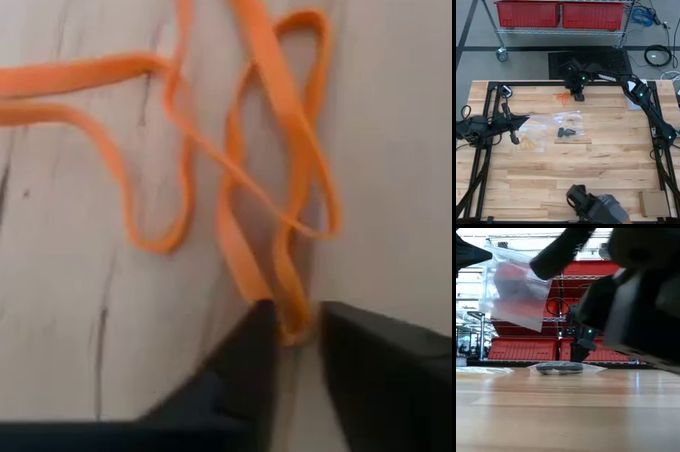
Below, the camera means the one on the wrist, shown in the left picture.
- the surface at (x=402, y=232) depth estimate (inches): 4.0
- camera-to-surface at (x=20, y=333) distance (inches): 4.1
- depth of the surface at (x=71, y=18) (inches): 4.3
- camera depth of the surface at (x=44, y=82) (inches): 4.2
- estimated depth of the surface at (x=2, y=298) (inches): 4.1
- the surface at (x=9, y=330) depth (inches): 4.1
- the surface at (x=366, y=33) depth value (inches): 4.2
